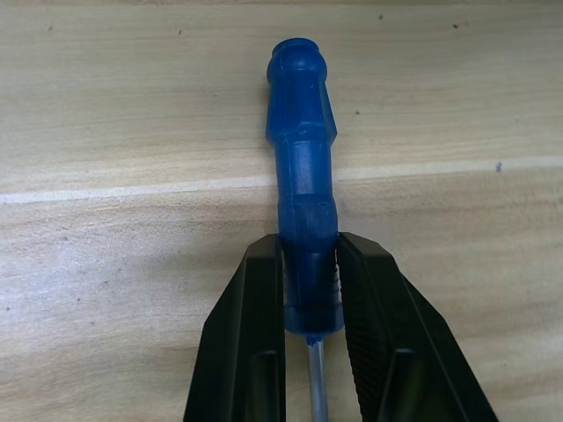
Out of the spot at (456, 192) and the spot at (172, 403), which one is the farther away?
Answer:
the spot at (456, 192)
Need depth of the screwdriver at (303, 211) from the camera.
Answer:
~97 millimetres
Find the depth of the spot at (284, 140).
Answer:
~101 millimetres
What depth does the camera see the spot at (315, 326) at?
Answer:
~95 millimetres
